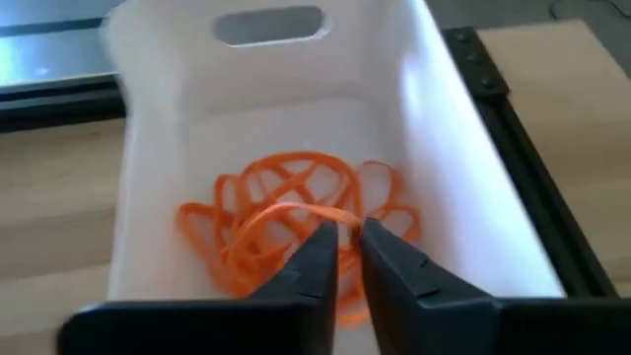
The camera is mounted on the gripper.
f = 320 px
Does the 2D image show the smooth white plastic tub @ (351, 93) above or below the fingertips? above
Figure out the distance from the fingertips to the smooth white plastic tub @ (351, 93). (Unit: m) 0.116
